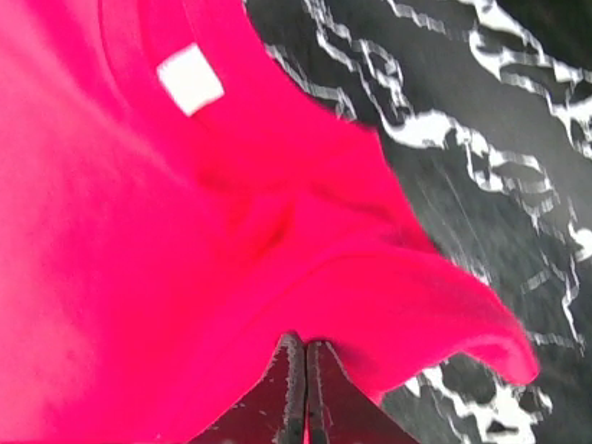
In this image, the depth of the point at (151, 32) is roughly 29 centimetres.
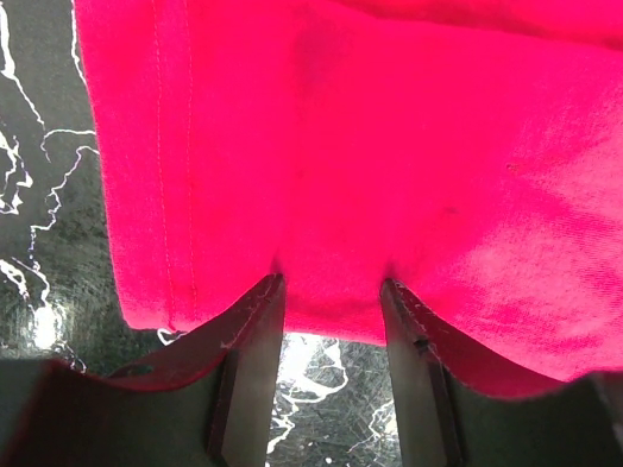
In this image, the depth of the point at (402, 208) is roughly 13 centimetres.
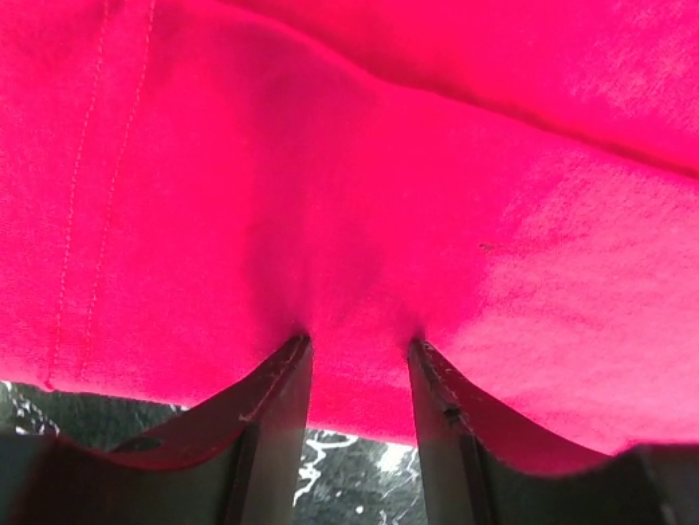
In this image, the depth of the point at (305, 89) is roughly 11 centimetres.
